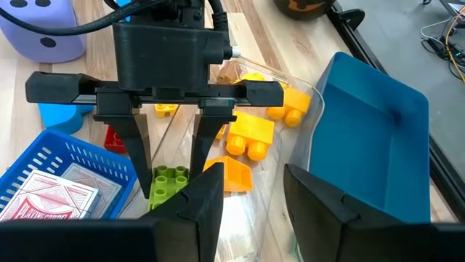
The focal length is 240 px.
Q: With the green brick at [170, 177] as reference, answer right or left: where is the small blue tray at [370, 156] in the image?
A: right
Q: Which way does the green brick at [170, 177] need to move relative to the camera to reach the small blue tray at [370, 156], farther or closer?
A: farther
